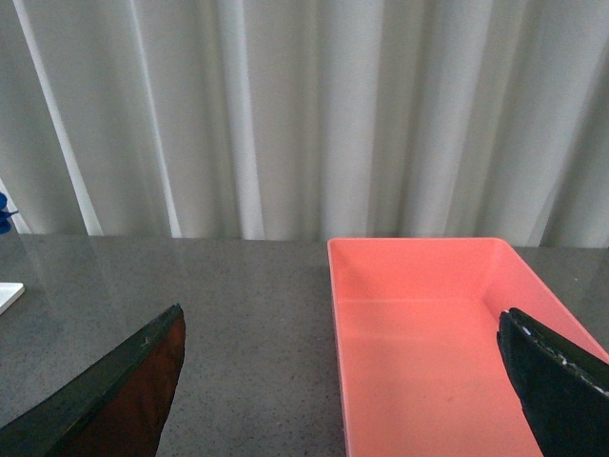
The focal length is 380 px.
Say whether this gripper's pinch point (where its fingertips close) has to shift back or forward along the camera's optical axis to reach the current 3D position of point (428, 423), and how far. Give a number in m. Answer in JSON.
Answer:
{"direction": "forward", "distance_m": 0.277}

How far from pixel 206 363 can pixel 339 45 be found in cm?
46.6

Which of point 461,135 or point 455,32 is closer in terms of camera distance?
point 455,32

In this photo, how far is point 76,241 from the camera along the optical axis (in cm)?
71.9

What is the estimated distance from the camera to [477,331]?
0.490m

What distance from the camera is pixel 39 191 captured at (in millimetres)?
713

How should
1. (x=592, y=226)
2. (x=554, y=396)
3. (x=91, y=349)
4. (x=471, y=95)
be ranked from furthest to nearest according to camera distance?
(x=592, y=226) > (x=471, y=95) > (x=91, y=349) > (x=554, y=396)

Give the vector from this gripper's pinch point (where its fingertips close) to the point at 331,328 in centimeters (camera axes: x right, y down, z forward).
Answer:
(2.7, 10.3, 39.8)

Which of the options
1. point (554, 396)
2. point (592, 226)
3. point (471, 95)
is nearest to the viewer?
point (554, 396)

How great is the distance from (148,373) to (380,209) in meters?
0.631

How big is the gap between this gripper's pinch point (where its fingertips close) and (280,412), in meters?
0.337

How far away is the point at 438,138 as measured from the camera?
59.3cm

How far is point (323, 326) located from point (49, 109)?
0.545 meters

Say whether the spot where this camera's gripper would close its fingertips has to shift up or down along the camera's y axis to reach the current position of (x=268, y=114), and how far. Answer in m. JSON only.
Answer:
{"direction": "up", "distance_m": 0.209}

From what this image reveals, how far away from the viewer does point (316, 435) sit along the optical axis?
0.369 m

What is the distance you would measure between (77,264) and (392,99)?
59.3 centimetres

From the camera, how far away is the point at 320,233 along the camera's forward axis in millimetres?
723

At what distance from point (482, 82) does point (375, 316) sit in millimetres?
377

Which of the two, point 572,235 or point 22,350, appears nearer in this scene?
point 22,350

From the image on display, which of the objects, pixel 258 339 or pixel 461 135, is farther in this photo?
pixel 461 135

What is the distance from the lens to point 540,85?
557 millimetres

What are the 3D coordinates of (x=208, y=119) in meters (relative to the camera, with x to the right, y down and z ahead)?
(-0.160, -0.190, 0.631)

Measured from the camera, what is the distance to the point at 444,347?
1.530 feet

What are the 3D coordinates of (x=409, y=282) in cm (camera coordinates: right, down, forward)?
(14.9, 7.0, 53.8)

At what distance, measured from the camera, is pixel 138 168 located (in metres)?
0.690

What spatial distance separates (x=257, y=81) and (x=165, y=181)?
0.797 feet

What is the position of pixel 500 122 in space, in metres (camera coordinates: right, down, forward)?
(0.313, -0.178, 0.603)
